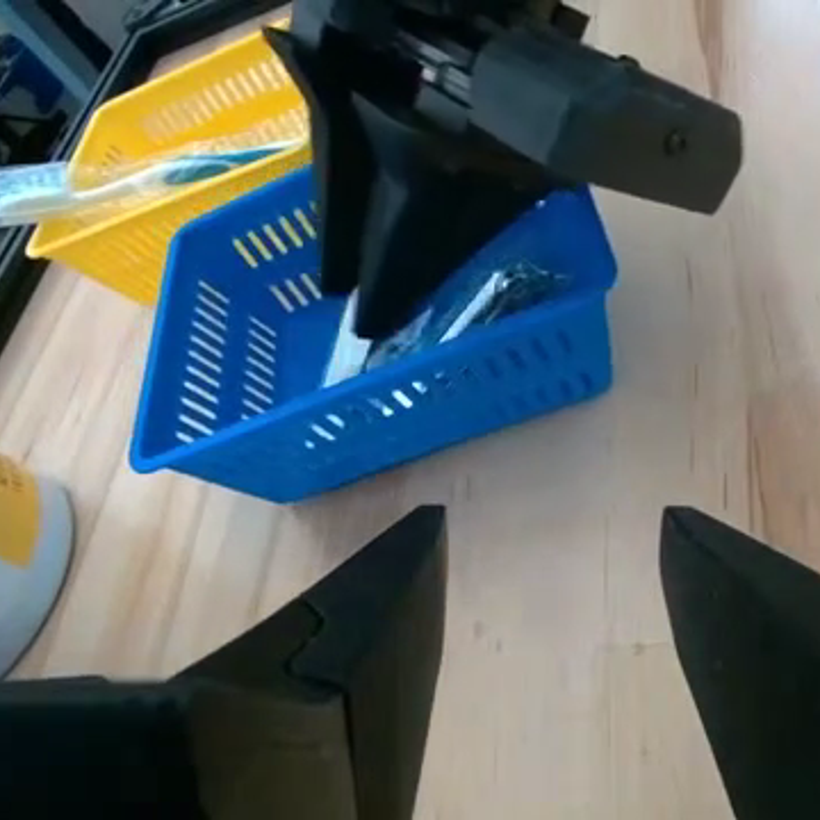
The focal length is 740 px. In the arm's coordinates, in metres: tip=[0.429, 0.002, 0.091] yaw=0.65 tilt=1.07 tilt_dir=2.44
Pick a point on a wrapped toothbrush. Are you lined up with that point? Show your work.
Wrapped toothbrush: pixel (130, 176)
Where the gripper would land, going straight down: (680, 722)
Error right in the picture ≈ -0.197 m
Error up in the picture ≈ 0.240 m
Picture right, in the arm's axes = (cos(yaw), sin(yaw)) = (cos(0.65), sin(0.65)) = (0.796, 0.605)
Picture up, in the arm's axes = (-sin(yaw), cos(yaw)) = (-0.605, 0.796)
Move = error right × picture right + error up × picture up = -0.197 × (0.796, 0.605) + 0.240 × (-0.605, 0.796) = (-0.302, 0.072) m
Target = tip + move = (0.429, 0.002) + (-0.302, 0.072) = (0.127, 0.074) m
Distance to move = √((-0.302)² + 0.072²) = 0.310 m
Lined up (within 0.02 m)? 0.310 ≥ 0.02, so no
